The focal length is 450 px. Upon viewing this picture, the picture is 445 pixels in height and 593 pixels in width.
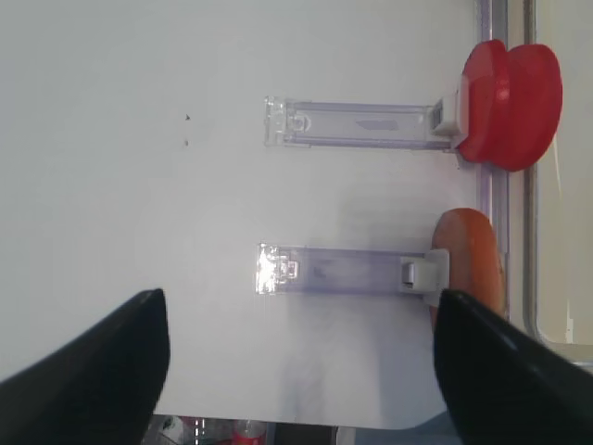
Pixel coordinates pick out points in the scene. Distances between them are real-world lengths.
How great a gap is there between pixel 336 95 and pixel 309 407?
23.7 cm

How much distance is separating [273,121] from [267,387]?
0.202 meters

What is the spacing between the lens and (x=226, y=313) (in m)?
0.343

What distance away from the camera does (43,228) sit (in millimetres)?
355

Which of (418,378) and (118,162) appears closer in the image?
(418,378)

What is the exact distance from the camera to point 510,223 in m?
0.346

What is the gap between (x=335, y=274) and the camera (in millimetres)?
344

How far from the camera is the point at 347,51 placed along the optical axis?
1.197 feet

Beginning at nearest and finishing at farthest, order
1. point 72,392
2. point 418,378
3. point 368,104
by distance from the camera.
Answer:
point 72,392 < point 418,378 < point 368,104

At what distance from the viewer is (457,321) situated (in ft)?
0.333

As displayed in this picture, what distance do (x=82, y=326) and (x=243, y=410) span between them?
0.136 metres

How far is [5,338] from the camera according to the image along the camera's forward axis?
346mm

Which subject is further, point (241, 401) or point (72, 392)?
point (241, 401)

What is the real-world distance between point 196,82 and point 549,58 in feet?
0.820

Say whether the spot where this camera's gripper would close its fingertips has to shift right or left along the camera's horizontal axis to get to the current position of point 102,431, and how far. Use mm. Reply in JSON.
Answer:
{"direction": "left", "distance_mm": 37}

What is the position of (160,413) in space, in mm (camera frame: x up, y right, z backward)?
(-155, -101, -337)

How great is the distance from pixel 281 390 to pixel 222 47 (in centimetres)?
27.0

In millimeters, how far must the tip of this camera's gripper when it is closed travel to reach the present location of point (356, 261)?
228

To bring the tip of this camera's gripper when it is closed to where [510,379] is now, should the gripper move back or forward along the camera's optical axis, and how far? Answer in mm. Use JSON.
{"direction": "back", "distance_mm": 41}

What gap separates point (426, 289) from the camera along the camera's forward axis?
0.984ft

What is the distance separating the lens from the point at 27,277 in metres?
0.351

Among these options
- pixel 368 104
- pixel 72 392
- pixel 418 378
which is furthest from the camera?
pixel 368 104

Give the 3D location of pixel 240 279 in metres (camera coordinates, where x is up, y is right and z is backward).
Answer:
(-0.059, -0.043, -0.346)

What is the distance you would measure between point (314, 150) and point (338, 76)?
6.3cm

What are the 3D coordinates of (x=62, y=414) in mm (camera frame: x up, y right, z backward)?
(-32, -36, -69)

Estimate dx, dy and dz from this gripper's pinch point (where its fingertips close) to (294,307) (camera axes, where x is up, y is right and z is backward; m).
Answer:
(-0.051, -0.003, -0.221)

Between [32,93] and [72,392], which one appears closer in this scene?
[72,392]
